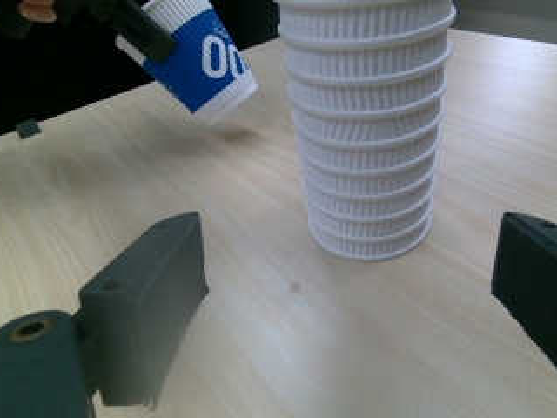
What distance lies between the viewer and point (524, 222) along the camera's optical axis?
8.4 cm

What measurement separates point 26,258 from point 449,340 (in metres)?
0.268

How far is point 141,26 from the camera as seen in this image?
26.9cm

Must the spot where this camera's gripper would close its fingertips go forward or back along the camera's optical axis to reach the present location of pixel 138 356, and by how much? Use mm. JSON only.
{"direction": "back", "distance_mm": 42}

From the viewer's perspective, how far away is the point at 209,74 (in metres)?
0.293

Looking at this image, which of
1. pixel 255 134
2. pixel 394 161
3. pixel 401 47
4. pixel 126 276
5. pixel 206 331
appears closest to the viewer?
pixel 126 276

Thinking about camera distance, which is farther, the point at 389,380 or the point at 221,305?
the point at 221,305

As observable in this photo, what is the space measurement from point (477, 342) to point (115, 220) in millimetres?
248

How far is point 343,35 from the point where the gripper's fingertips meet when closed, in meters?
0.081

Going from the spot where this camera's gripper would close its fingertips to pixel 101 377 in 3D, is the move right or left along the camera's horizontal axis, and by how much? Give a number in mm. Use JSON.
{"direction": "left", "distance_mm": 51}

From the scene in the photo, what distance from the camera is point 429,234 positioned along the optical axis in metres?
0.220

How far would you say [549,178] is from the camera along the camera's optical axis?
239mm

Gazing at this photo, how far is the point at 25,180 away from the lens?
357mm

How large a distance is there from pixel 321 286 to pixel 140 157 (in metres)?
0.229

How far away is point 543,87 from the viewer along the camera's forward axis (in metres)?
0.338

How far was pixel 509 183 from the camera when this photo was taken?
0.242m

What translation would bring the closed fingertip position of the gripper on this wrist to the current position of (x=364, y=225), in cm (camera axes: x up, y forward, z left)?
(0.0, 8.7, -2.7)

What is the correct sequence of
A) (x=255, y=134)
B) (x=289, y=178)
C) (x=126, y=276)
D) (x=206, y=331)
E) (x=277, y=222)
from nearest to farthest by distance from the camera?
(x=126, y=276), (x=206, y=331), (x=277, y=222), (x=289, y=178), (x=255, y=134)

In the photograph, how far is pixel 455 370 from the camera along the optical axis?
6.16 inches

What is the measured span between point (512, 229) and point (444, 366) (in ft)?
0.324

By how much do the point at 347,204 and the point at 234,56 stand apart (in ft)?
0.578

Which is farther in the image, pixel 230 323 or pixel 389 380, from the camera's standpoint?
pixel 230 323

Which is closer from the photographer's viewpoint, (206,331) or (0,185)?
(206,331)

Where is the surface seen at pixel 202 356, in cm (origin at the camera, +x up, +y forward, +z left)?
(-7.1, 18.6, 3.6)

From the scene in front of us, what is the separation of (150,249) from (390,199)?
137mm

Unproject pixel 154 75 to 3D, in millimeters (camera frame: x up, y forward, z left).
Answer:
(104, 305, 96)

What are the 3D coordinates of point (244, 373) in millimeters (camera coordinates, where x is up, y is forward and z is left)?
(-76, 175, 15)
